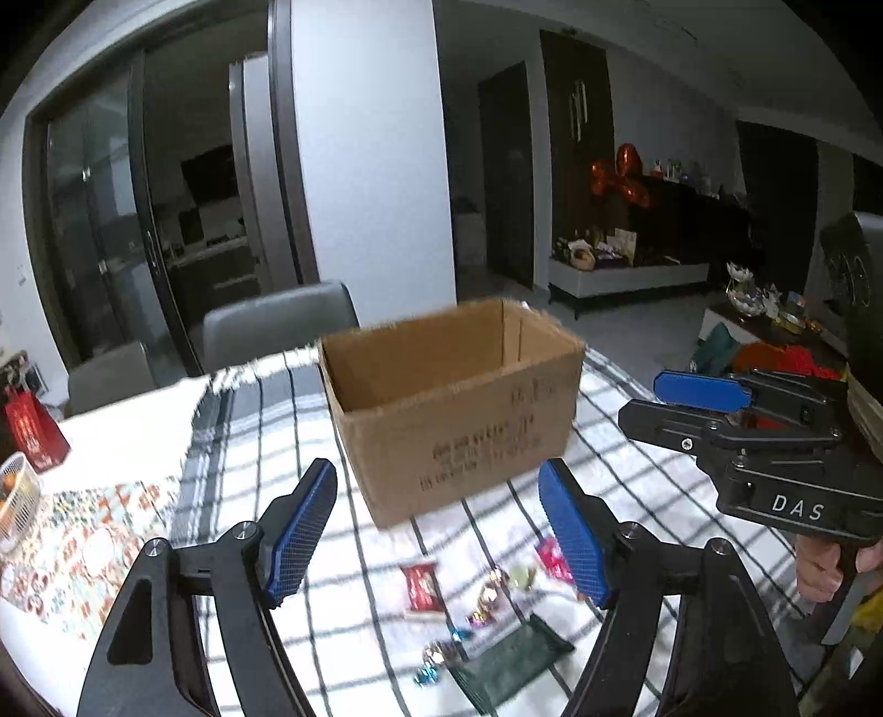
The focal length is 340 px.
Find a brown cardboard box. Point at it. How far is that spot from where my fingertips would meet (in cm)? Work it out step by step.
Where the fingertips would meet: at (436, 463), depth: about 13.1 cm
Brown cardboard box: at (446, 404), depth: about 26.2 cm
Ahead = object depth - fingertip depth = 26.2 - 13.1 = 13.1 cm
Right of the fingertips: about 0.7 cm
Down from the fingertips: about -1.2 cm
Distance = sqrt(ahead^2 + right^2 + down^2) = sqrt(13.1^2 + 0.7^2 + (-1.2)^2) = 13.2 cm
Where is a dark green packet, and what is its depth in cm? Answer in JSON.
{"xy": [525, 653], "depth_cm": 19.5}
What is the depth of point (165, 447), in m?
0.436
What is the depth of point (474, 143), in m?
2.939
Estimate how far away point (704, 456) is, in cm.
9.7
